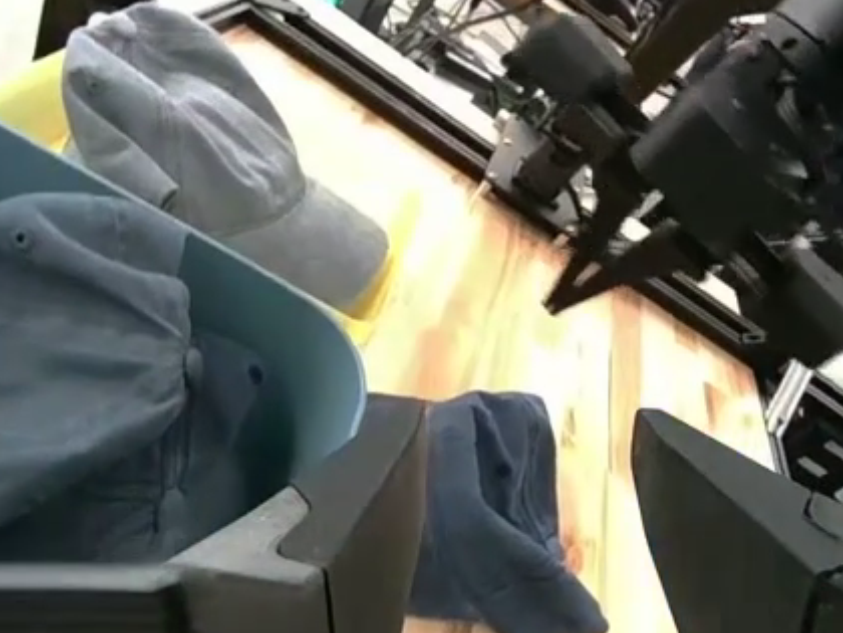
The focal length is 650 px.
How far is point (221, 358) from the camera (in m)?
0.306
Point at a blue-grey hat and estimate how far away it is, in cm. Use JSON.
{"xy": [21, 364], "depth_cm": 21.4}
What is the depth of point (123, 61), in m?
0.367
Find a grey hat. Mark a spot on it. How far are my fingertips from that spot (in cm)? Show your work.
Where the fingertips would meet: at (544, 441), depth ≈ 11.0 cm
Grey hat: at (181, 121), depth ≈ 37.5 cm
Ahead = object depth - fingertip depth = 37.5 - 11.0 = 26.5 cm
Right of the fingertips ≈ -18.6 cm
Down from the fingertips ≈ -13.9 cm
Straight-line distance = √(ahead² + right² + down²) = √(26.5² + (-18.6)² + (-13.9)²) = 35.2 cm
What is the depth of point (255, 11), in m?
0.701
